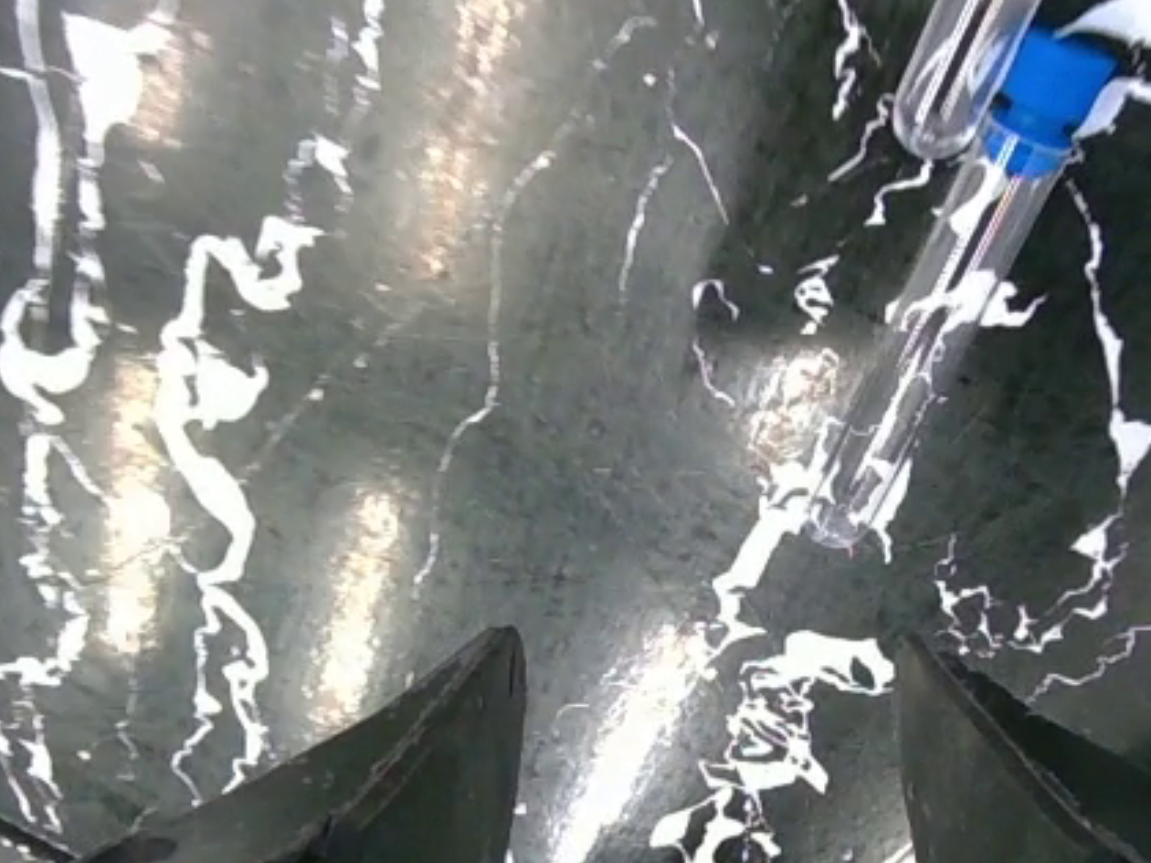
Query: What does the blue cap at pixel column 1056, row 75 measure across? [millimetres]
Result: Just about 12 millimetres.
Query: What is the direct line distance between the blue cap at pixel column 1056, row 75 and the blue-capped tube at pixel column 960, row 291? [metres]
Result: Roughly 0.037 metres.
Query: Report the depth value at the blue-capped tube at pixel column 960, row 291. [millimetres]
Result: That's 168 millimetres.
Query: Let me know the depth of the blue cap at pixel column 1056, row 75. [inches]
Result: Its depth is about 5.5 inches.
